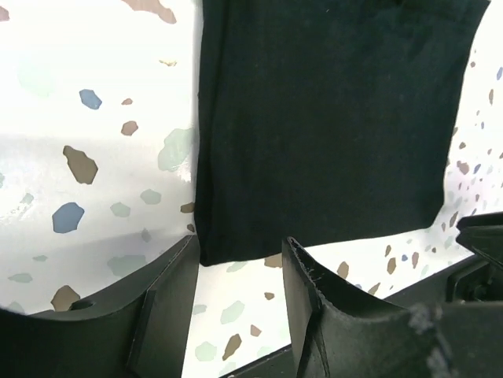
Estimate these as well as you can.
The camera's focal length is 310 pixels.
Prompt: Going 40 mm along the direction the fingers point: short of the black cloth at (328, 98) still?
Response: Yes.

Prompt: Sideways move to line up with the black cloth, please. A rough figure will do.
Response: 58 mm right.

